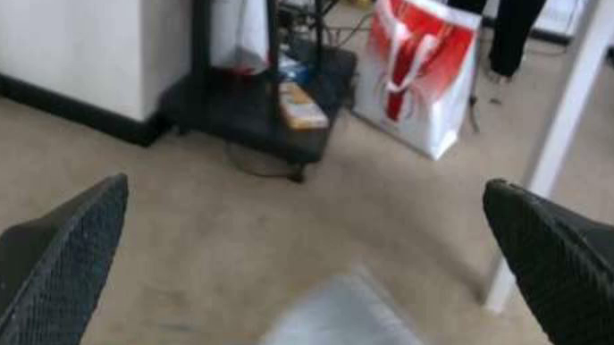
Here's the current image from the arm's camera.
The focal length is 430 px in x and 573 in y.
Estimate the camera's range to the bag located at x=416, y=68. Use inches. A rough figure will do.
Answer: 45 in
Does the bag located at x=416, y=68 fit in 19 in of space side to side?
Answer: yep
